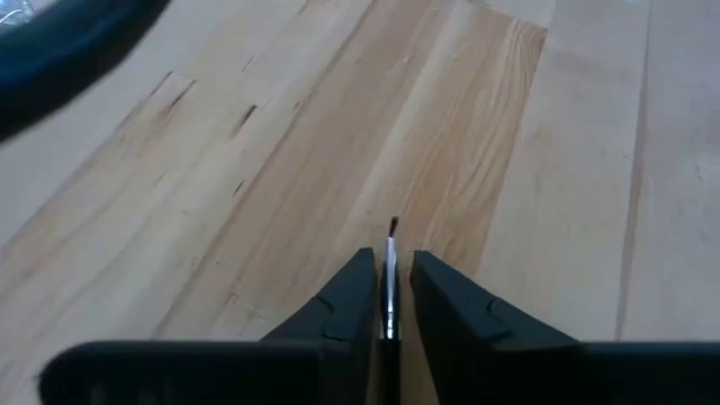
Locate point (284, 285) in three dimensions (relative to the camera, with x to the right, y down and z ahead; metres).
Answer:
(-0.017, 0.017, 0.080)

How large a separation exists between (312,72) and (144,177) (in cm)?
5.5

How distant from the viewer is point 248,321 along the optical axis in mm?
77

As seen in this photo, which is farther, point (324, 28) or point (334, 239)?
point (324, 28)

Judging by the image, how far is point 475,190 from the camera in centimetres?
9.1

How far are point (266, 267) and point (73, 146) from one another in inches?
2.37

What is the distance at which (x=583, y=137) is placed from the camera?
0.099 m

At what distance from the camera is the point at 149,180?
0.292 ft

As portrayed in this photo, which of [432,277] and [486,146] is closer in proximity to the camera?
[432,277]

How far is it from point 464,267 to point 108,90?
11.0cm

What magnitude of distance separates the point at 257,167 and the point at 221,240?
20mm

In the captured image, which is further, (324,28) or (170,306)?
(324,28)

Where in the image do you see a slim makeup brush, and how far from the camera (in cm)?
(392,276), 8.3 cm

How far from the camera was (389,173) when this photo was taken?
91mm

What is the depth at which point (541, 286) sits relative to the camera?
8.3 centimetres

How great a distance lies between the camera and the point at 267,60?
4.43 inches

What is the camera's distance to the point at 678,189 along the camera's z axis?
0.094 m

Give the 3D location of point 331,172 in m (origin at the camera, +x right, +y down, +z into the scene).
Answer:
(-0.008, -0.008, 0.092)
